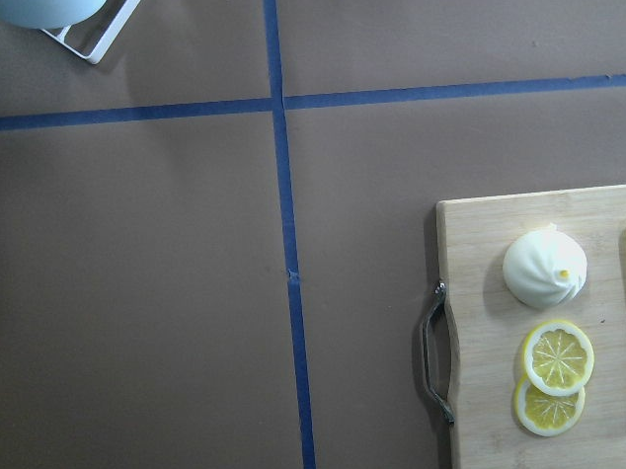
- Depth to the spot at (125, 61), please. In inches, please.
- Approx. 13.6 inches.
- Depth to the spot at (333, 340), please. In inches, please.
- Approx. 14.4 inches.
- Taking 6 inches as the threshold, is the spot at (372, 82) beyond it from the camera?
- Yes.
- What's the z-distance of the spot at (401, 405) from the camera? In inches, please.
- Approx. 14.7 inches.
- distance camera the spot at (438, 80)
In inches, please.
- Approx. 14.2 inches.
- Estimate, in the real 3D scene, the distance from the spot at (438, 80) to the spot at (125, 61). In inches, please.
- Approx. 9.4 inches.
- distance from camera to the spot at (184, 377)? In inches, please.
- Approx. 14.2 inches.
